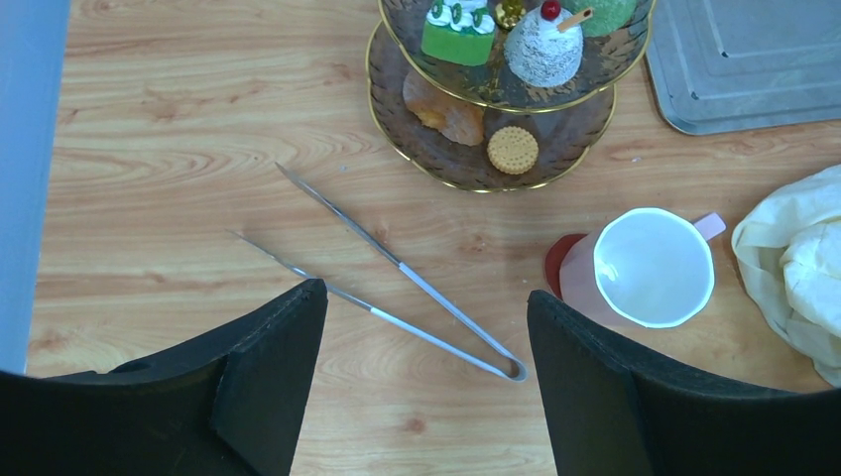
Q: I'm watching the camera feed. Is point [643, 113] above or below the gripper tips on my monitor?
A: Above
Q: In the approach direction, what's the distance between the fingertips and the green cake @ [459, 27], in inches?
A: 8.3 in
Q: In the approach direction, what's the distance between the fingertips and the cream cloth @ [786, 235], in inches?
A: 6.4 in
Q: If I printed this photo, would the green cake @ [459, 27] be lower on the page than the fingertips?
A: No
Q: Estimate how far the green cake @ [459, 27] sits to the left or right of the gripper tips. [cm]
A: Right 1.8 cm
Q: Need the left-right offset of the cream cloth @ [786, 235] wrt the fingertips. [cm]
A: Right 30.7 cm
